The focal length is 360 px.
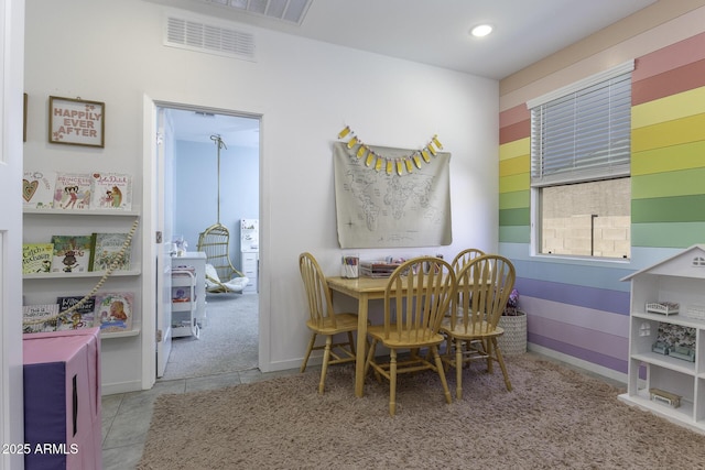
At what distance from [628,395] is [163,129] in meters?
3.57

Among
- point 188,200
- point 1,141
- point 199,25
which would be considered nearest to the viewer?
point 1,141

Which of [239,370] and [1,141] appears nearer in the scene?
[1,141]

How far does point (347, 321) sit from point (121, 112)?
205cm

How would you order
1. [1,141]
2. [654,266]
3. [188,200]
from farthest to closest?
1. [188,200]
2. [654,266]
3. [1,141]

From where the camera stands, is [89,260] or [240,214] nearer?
[89,260]

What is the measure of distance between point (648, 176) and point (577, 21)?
3.98ft

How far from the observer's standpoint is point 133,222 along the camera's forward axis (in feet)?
7.68

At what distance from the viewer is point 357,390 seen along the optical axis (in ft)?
7.38

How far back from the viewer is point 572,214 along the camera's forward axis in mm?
3037

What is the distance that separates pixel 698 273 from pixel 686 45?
1.42 m

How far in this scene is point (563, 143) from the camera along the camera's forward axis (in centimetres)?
300

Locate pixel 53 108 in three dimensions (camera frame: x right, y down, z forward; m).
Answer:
(-1.81, -0.76, 2.18)

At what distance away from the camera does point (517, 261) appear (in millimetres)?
3389

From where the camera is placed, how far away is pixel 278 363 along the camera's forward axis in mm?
2727

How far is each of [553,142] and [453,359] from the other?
201cm

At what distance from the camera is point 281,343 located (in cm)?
275

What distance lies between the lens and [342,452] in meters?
1.69

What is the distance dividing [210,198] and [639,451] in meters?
6.21

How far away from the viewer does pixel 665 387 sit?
2215 mm

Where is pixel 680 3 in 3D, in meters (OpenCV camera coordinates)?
(2.04, -1.44, 2.25)

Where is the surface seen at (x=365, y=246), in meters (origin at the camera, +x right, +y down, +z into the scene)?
(0.11, 0.09, 3.01)
